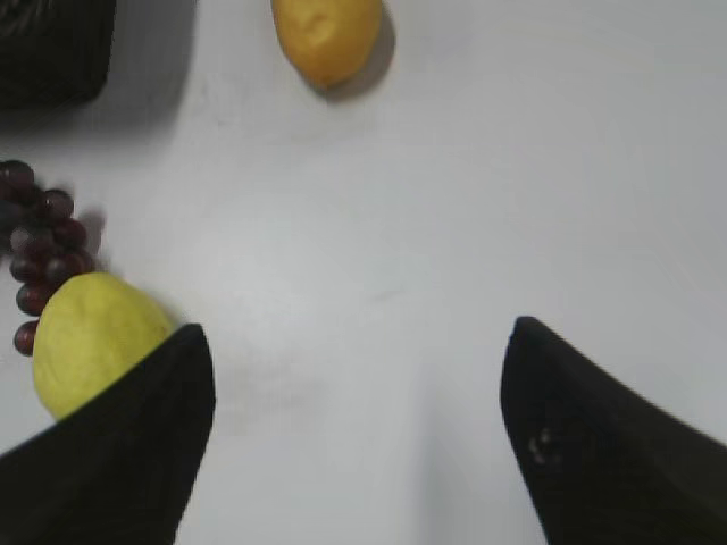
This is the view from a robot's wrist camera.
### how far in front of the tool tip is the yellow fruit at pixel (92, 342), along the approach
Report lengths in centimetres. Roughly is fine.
12 cm

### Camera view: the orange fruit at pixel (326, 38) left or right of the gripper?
left

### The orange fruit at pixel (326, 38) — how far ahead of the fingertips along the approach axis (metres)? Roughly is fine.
0.23 m

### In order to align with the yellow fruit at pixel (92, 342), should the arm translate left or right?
left

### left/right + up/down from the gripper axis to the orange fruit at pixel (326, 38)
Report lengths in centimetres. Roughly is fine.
left by 1 cm / up by 5 cm

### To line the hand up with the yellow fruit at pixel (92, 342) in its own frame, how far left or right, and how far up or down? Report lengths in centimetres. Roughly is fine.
left by 12 cm / down by 7 cm

